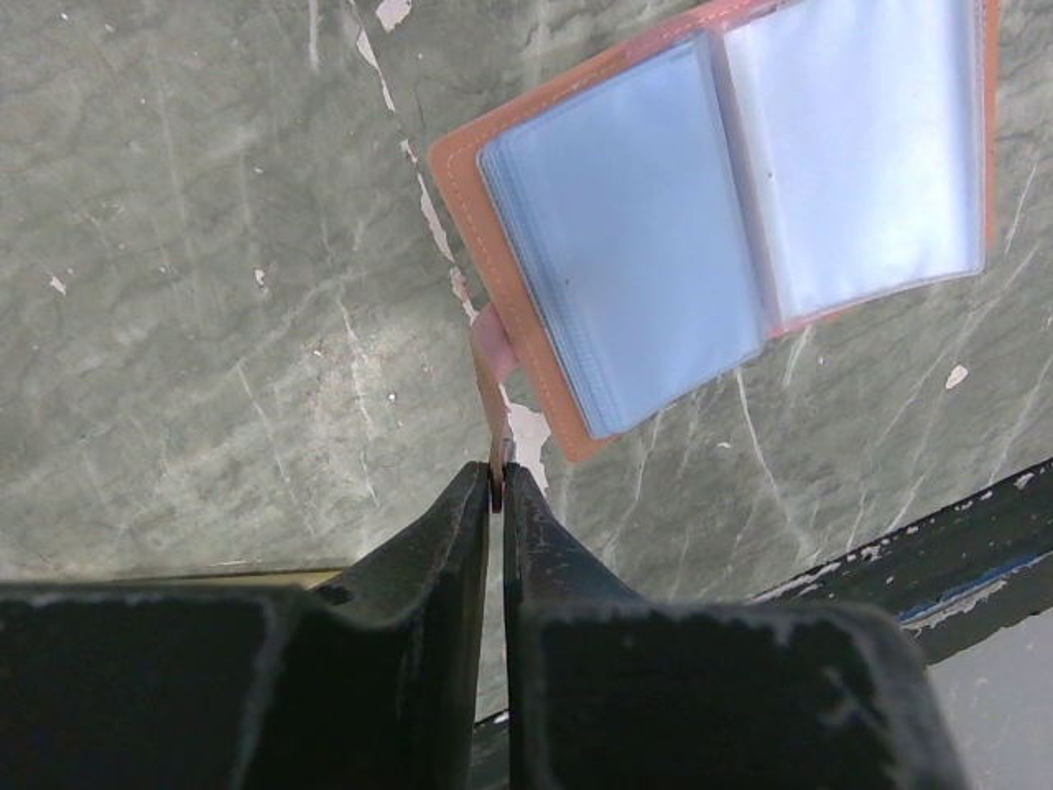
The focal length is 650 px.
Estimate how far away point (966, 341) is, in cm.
24.8
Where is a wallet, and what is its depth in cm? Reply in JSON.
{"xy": [762, 165], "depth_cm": 17.9}
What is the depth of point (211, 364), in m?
0.176
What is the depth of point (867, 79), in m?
0.167
